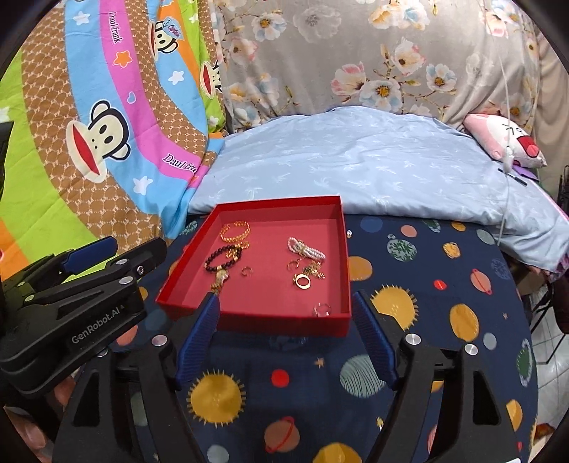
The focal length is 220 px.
Question: Next, the distance between the gold watch at pixel column 219, row 280 and the planet-print cloth at pixel column 445, row 303. [m]
Answer: 0.327 m

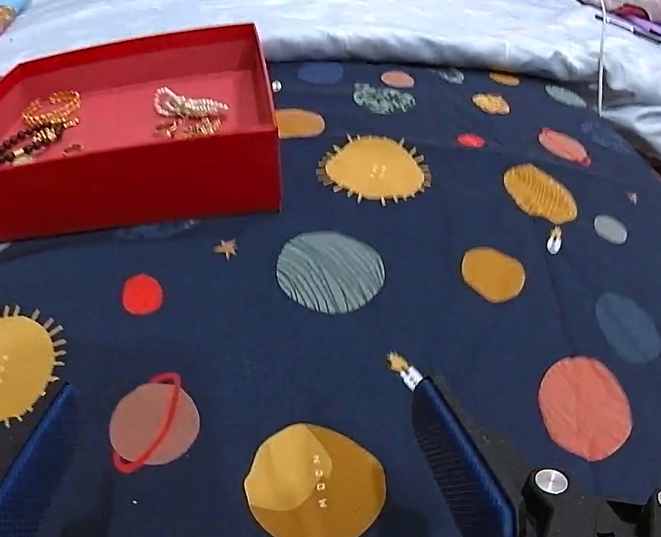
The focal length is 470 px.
Question: Next, the distance between the tray at pixel column 93, row 198 and the spot at column 315, row 131. [m]
Answer: 0.162 m

